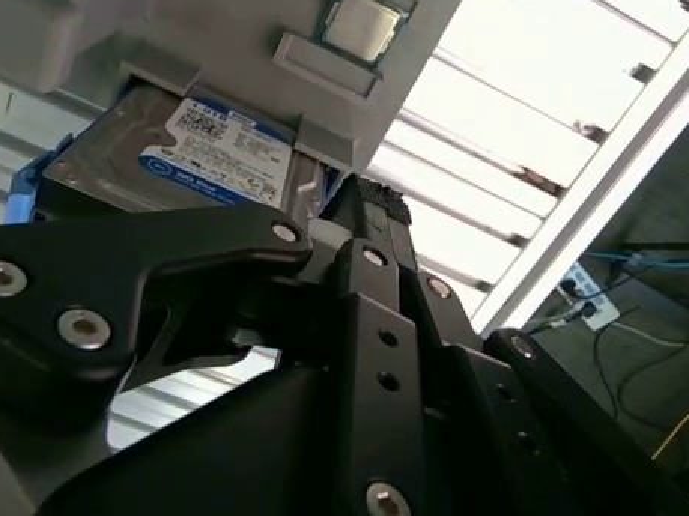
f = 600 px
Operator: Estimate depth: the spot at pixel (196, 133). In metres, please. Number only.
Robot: 0.271
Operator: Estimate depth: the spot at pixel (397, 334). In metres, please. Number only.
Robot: 0.097
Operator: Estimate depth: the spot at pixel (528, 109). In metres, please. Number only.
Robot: 0.341
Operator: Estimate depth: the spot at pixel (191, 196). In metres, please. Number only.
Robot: 0.227
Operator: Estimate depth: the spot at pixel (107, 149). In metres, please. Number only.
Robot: 0.225
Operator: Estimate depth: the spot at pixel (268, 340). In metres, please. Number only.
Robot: 0.110
